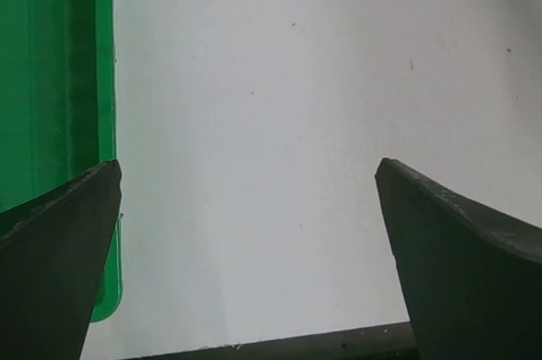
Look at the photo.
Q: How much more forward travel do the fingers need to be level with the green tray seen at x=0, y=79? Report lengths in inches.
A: 6.7 in
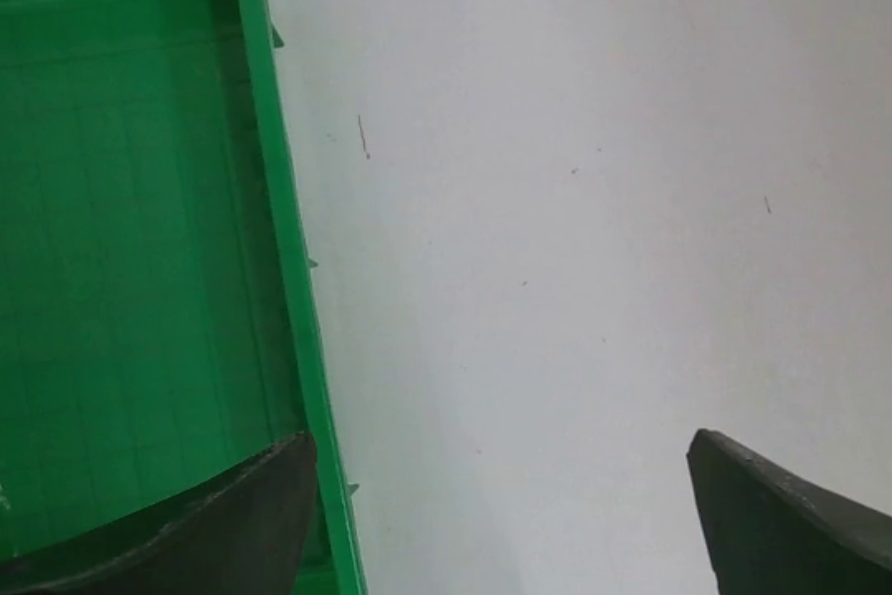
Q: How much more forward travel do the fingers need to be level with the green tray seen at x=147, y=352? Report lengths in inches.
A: 6.3 in
